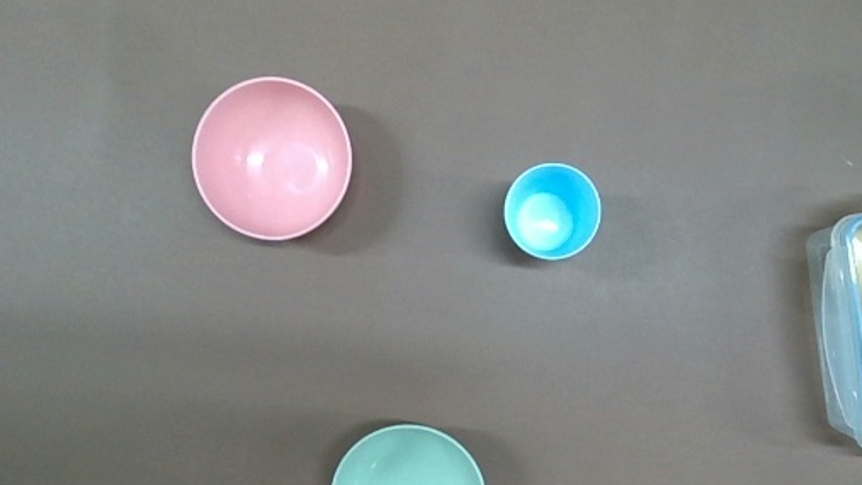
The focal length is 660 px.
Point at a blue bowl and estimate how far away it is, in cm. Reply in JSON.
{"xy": [551, 205], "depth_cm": 59.8}
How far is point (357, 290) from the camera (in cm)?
61.2
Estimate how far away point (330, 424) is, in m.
0.619
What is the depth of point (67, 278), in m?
0.611
